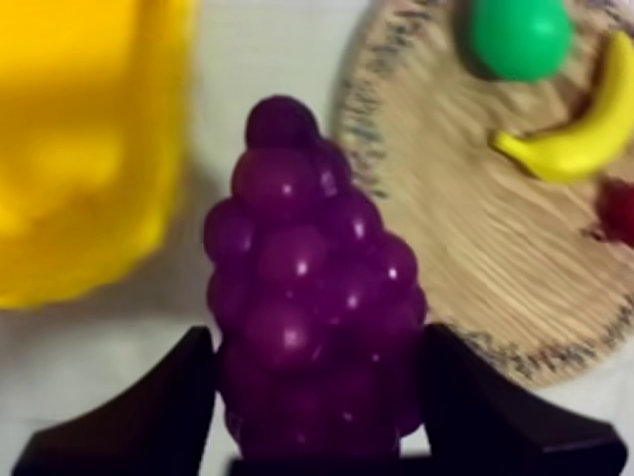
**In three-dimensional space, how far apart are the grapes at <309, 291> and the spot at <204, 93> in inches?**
7.8 inches.

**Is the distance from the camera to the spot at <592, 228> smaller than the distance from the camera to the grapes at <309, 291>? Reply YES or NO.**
NO.

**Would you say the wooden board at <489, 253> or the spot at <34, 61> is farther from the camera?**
The wooden board at <489, 253>.

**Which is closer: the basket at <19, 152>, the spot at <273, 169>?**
The spot at <273, 169>.

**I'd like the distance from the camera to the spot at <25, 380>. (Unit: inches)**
10.7 inches.

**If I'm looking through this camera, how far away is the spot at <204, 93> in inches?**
10.9 inches.

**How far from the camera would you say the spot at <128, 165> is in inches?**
10.7 inches.

